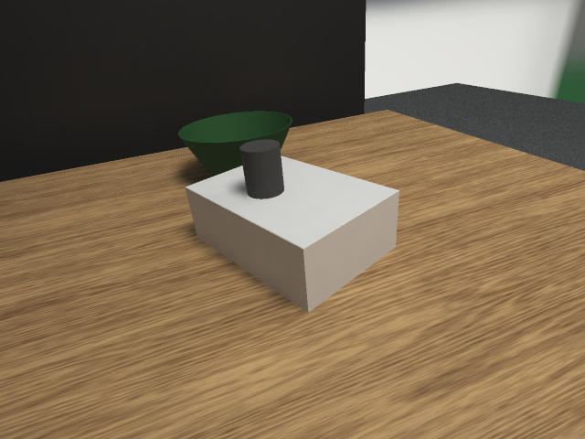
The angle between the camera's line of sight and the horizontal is 29 degrees.
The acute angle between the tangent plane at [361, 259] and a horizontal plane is 90 degrees.
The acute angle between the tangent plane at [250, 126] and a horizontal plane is 63 degrees.
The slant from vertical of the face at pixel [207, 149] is 25 degrees.
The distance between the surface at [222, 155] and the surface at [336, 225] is 9 in.
